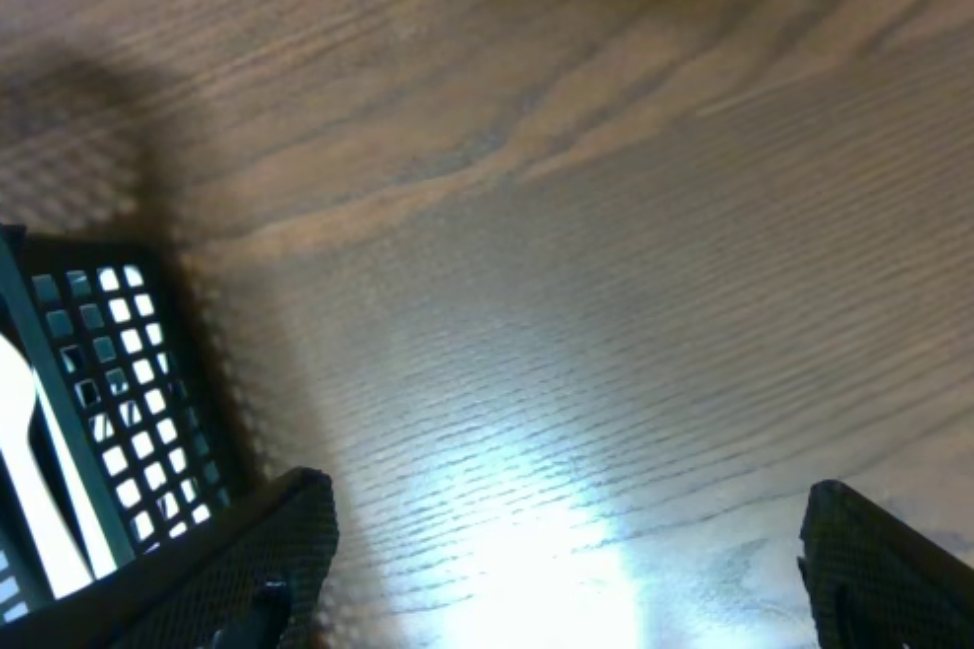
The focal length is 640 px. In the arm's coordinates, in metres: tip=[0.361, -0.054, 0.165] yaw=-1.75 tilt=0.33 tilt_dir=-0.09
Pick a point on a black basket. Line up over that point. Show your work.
Black basket: pixel (71, 294)
Spot straight below the gripper: (578, 333)
Offset right in the picture ≈ -0.169 m
Offset up in the picture ≈ 0.021 m
Picture right, in the arm's axes = (cos(yaw), sin(yaw)) = (cos(-1.75), sin(-1.75)) = (-0.178, -0.984)
Picture up, in the arm's axes = (-sin(yaw), cos(yaw)) = (0.984, -0.178)
Move = offset right * picture right + offset up * picture up = -0.169 * (-0.178, -0.984) + 0.021 * (0.984, -0.178) = (0.051, 0.163) m
Goal = tip + move = (0.361, -0.054) + (0.051, 0.163) = (0.412, 0.109) m
Distance to move = sqrt(0.051^2 + 0.163^2) = 0.171 m
Lined up already (within 0.02 m)? 0.171 >= 0.02, so no
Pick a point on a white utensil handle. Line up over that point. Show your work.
White utensil handle: pixel (68, 573)
Spot straight below the gripper: (578, 333)
Offset right in the picture ≈ -0.224 m
Offset up in the picture ≈ -0.109 m
Picture right, in the arm's axes = (cos(yaw), sin(yaw)) = (cos(-1.75), sin(-1.75)) = (-0.178, -0.984)
Picture up, in the arm's axes = (-sin(yaw), cos(yaw)) = (0.984, -0.178)
Move = offset right * picture right + offset up * picture up = -0.224 * (-0.178, -0.984) + (-0.109) * (0.984, -0.178) = (-0.067, 0.240) m
Goal = tip + move = (0.361, -0.054) + (-0.067, 0.240) = (0.294, 0.186) m
Distance to move = sqrt((-0.067)^2 + 0.240^2) = 0.249 m
Lined up already (within 0.02 m)? 0.249 >= 0.02, so no
